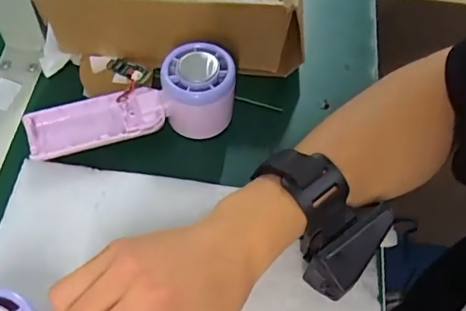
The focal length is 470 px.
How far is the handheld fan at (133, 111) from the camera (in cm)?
36.7
